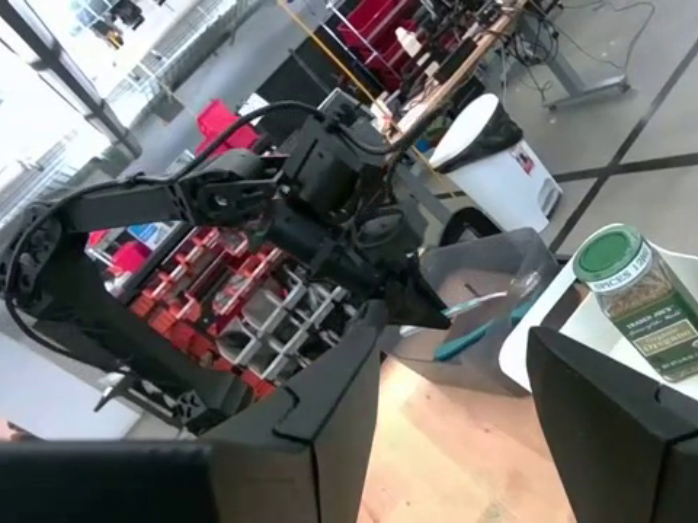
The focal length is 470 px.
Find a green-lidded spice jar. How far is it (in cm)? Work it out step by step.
Pixel: (647, 304)
Opposite edges: (619, 329), (679, 282)
Apparent size = √((679 − 619)² + (329 − 282)²) = 76 px
Physical size ≈ 4.5 cm
Depth = focal length × physical size ÷ apparent size = 470 × 4.5 ÷ 76 = 27.8 cm
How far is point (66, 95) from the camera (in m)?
3.03
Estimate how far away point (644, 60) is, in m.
2.69
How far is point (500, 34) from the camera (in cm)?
233.3
